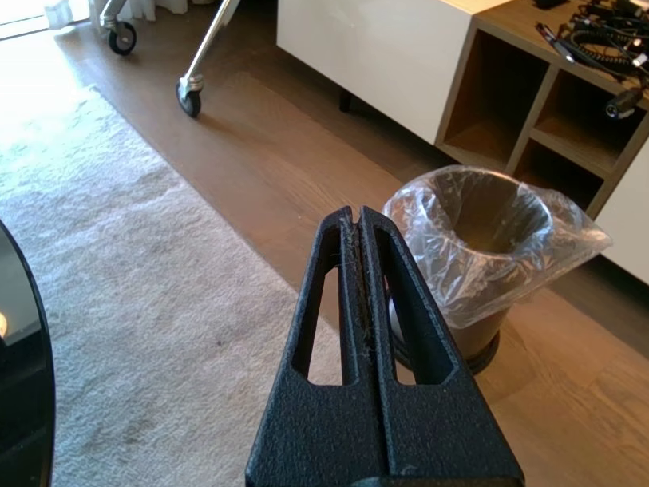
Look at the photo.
Query: Distance of the surface at <409, 73> relative to the surface at <164, 38> (centimeters)? A rough figure will do. Tell me briefly.
Result: Best guess: 94 centimeters.
Query: Range to the surface at <409, 73> (centimeters)? A rough figure will do. Tell me briefly.
Result: About 118 centimeters.
Query: From where this photo was taken, how far away is the surface at <164, 38> (centimeters)? A rough figure will do. Tell me briefly.
Result: Roughly 172 centimeters.
Query: Depth estimate for the surface at <19, 189>, please. Give it in centimeters. A rough figure will do. Tell me briefly.
Result: Maybe 116 centimeters.
Query: the depth at the surface at <182, 401> (centimeters)? A rough figure will do. Tell me briefly.
Result: Estimated at 84 centimeters.
Query: depth check: the surface at <535, 278> beyond the surface at <156, 309>? (yes/no)
Result: No
Query: Depth estimate for the surface at <243, 86>, please. Give it in centimeters. A rough figure will do. Tell me briefly.
Result: Estimated at 155 centimeters.
